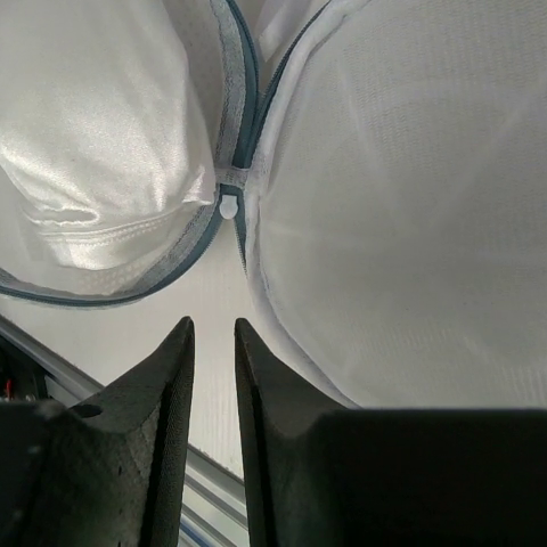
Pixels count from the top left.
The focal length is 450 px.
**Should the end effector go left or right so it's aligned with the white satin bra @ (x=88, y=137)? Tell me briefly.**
Horizontally, the white satin bra @ (x=88, y=137) is offset from the gripper to the left.

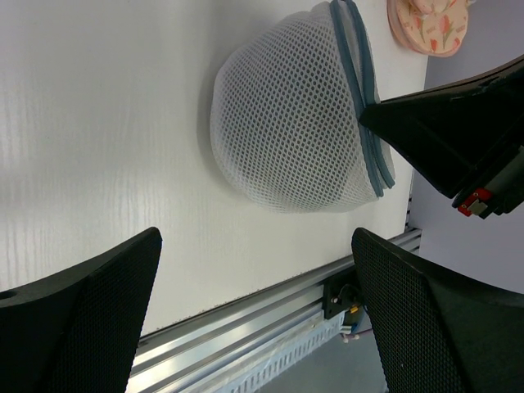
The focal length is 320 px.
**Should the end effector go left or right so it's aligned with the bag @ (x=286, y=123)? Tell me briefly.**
Horizontally, the bag @ (x=286, y=123) is offset from the gripper to the right.

